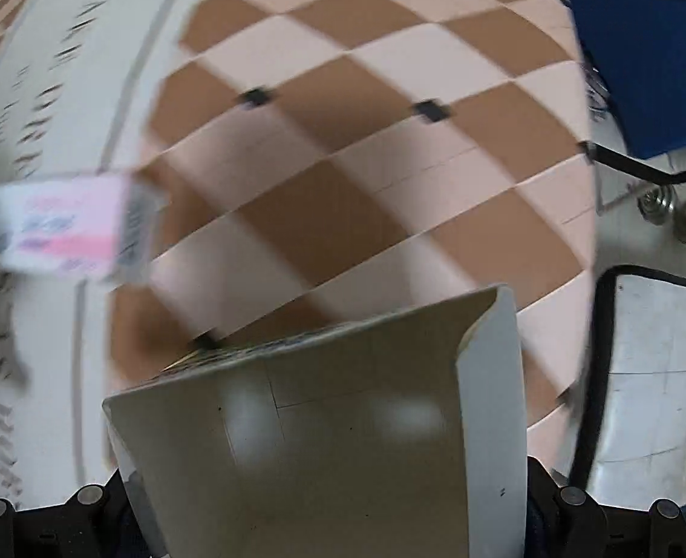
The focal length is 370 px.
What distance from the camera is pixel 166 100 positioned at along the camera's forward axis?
7.24 inches

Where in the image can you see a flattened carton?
(333, 468)

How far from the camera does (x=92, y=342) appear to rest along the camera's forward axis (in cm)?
17.5

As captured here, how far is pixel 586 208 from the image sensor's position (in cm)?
16.4

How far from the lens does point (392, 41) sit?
0.175 m

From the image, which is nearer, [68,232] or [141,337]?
[68,232]

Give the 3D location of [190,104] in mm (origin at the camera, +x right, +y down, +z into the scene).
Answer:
(-84, -100, 182)

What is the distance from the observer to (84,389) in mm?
174

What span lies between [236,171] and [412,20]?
5.23 inches

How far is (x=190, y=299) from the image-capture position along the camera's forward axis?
172 millimetres

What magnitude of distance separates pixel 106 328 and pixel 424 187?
0.596 ft

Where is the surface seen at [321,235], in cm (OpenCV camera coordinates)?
(-1.0, -2.0, 17.0)

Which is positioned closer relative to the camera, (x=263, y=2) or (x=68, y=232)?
(x=68, y=232)

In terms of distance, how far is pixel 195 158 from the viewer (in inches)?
7.03

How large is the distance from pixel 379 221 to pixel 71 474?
24.5 cm

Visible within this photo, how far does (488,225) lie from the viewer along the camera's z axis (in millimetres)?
163

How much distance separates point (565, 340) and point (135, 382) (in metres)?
0.222
